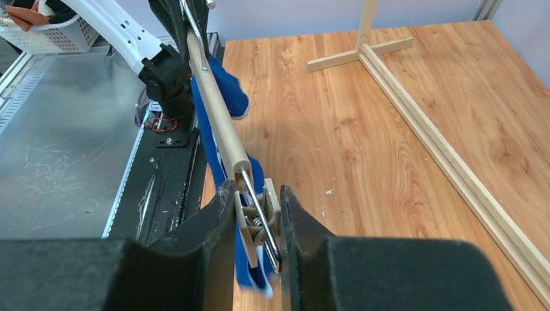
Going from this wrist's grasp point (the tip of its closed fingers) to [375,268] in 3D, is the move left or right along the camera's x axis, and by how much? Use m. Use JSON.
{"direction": "right", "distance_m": 0.018}

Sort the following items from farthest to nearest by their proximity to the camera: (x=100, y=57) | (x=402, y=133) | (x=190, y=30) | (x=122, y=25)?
(x=100, y=57)
(x=402, y=133)
(x=122, y=25)
(x=190, y=30)

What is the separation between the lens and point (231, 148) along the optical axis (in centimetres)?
14.6

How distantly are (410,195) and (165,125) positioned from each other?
494 millimetres

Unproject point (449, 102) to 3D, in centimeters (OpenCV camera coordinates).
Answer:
(36.9, -10.7, 57.5)

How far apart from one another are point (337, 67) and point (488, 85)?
0.32 m

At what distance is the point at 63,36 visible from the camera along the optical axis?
722 mm

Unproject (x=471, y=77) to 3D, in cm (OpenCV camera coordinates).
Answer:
(44.2, -17.0, 61.2)

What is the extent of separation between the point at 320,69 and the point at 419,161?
1.024 feet

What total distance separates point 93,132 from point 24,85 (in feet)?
1.02

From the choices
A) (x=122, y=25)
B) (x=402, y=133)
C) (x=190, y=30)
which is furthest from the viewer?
(x=402, y=133)

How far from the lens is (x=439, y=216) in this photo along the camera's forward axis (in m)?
0.44

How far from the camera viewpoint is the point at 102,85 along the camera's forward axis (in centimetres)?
70.3

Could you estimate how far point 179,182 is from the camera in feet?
1.70

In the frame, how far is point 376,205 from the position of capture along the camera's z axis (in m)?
0.46

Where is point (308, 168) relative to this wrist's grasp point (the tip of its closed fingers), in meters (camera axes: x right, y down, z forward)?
(0.072, 0.007, 0.366)

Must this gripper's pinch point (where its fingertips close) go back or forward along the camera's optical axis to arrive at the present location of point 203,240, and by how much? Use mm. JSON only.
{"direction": "back", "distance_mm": 74}

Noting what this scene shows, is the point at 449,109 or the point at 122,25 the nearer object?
the point at 122,25

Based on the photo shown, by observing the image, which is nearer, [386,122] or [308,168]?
[308,168]

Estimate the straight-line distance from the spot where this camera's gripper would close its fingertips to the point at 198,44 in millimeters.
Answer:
148

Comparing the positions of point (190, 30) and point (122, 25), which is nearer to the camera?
point (190, 30)

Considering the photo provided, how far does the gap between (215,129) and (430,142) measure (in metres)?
0.47

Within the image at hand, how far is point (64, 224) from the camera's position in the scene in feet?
1.60

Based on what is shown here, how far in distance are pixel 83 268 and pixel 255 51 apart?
0.76 m

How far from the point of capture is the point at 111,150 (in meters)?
0.58

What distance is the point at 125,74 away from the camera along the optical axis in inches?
28.44

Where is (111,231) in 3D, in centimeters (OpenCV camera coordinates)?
(-27.3, 13.2, 47.0)
